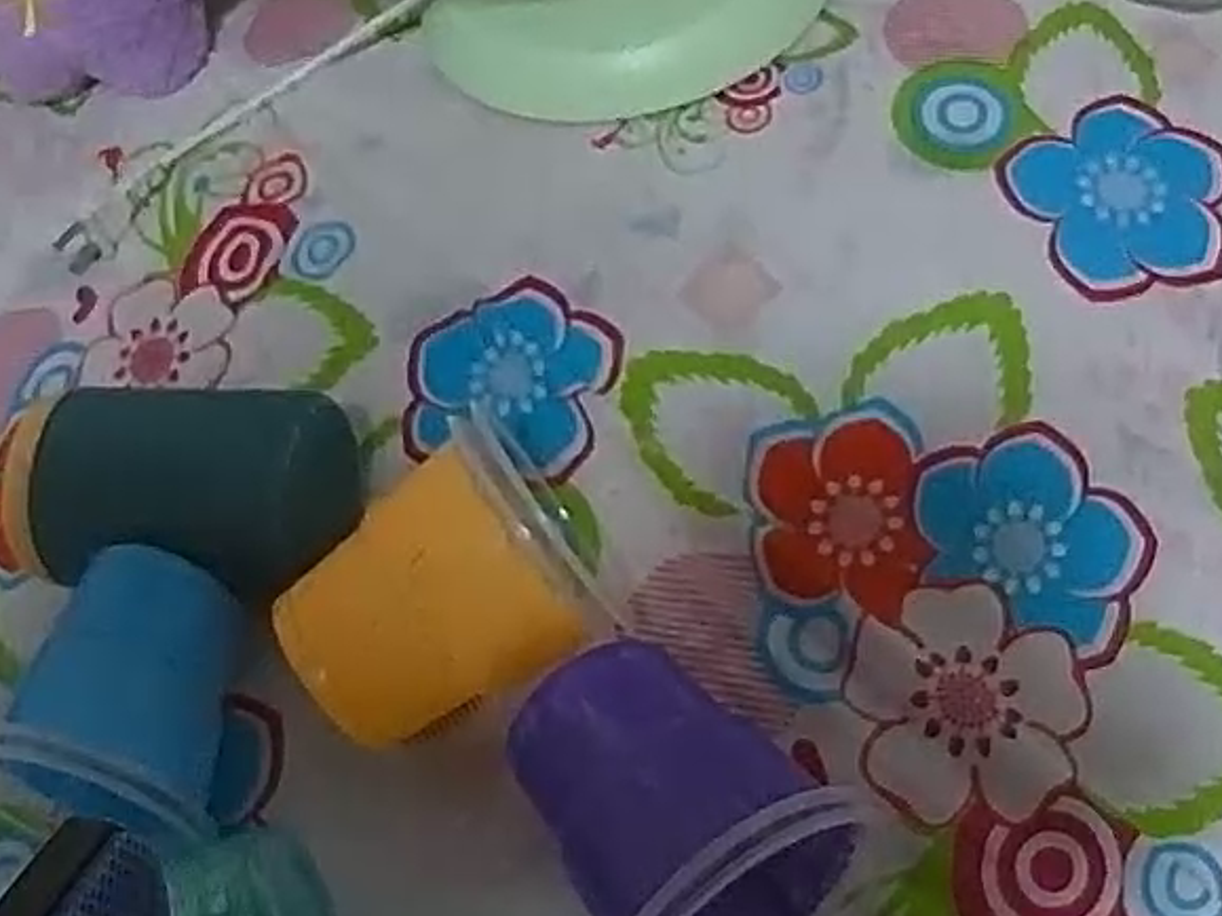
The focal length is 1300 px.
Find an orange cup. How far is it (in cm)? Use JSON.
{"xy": [433, 602], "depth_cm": 33.1}
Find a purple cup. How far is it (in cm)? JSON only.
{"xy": [674, 788], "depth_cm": 28.8}
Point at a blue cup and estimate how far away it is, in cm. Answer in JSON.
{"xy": [129, 682], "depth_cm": 33.4}
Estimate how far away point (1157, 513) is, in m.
0.374
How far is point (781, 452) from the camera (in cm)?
40.5
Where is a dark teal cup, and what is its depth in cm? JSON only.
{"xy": [193, 480], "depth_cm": 37.0}
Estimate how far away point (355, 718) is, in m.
0.337
